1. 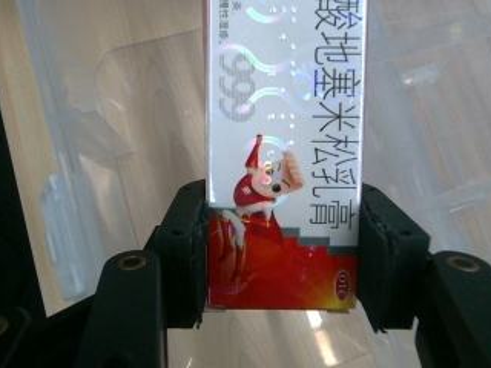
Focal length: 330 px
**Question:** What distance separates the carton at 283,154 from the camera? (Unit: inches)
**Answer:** 3.4 inches

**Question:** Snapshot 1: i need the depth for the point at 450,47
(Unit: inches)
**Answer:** 12.5 inches

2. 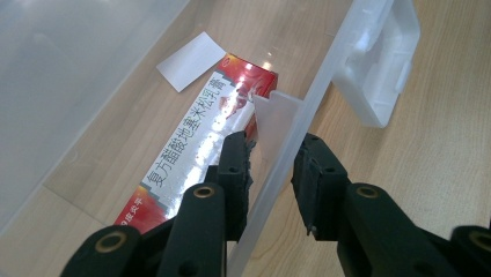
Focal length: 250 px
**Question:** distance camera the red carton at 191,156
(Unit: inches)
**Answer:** 6.1 inches

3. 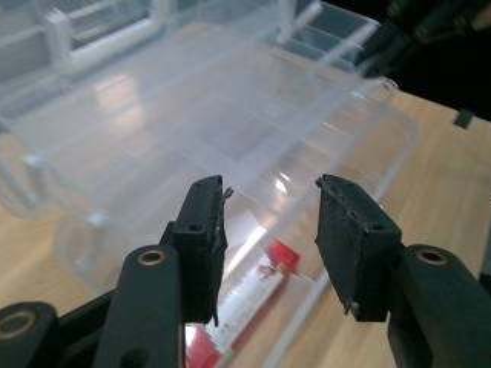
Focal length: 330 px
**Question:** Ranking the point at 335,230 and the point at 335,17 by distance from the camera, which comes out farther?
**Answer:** The point at 335,17

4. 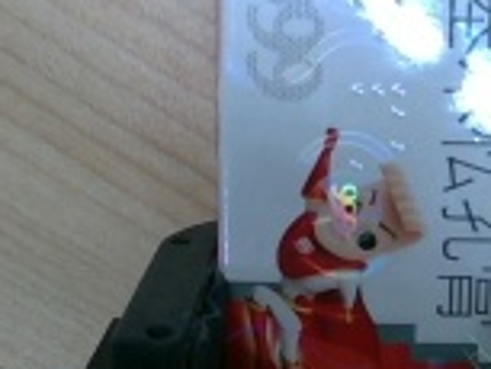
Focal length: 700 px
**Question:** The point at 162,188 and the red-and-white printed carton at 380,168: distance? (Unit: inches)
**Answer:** 1.7 inches

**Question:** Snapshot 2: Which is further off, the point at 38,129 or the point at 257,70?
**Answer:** The point at 38,129

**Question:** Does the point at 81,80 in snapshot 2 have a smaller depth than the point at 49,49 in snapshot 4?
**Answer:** No

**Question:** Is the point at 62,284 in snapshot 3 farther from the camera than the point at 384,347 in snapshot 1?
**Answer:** Yes

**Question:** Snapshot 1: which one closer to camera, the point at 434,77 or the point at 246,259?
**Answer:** The point at 246,259

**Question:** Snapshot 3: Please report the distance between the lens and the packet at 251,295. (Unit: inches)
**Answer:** 12.0 inches

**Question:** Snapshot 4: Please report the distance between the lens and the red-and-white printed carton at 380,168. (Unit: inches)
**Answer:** 3.2 inches

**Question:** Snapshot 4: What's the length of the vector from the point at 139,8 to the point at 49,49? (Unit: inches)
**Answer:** 0.6 inches

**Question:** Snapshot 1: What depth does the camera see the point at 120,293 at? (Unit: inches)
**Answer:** 2.4 inches

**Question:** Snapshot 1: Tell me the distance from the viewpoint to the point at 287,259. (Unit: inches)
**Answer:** 3.5 inches

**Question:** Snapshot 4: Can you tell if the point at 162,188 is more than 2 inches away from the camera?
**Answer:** Yes

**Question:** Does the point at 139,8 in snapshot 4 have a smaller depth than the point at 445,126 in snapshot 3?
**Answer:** Yes

